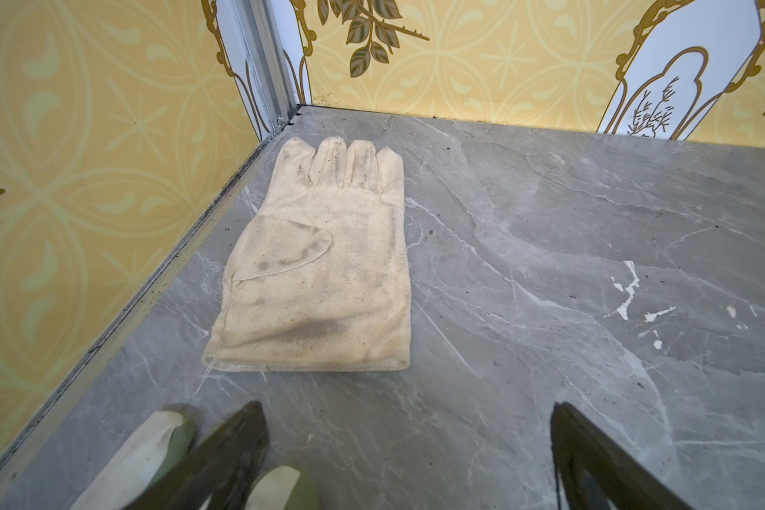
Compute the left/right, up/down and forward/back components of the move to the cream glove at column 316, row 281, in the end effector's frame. Left: 6.7 cm, down: 3.1 cm, forward: 12.7 cm.
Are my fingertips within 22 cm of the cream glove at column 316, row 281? Yes.
